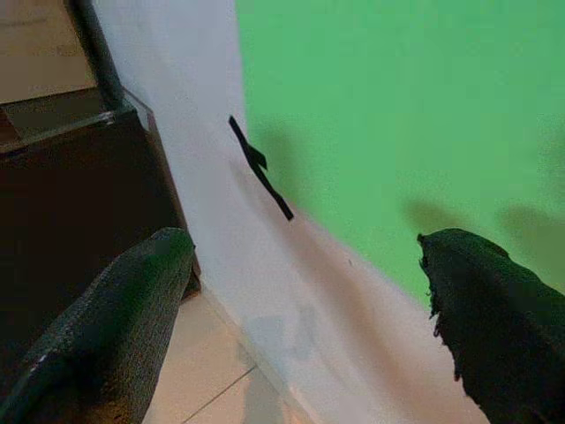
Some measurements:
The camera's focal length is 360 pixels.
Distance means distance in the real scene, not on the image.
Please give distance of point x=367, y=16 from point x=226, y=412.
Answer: 82.8 cm
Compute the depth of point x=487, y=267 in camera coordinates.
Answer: 7.6 cm
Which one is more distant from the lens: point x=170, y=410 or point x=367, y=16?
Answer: Point x=170, y=410
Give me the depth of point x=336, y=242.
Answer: 29.8 cm
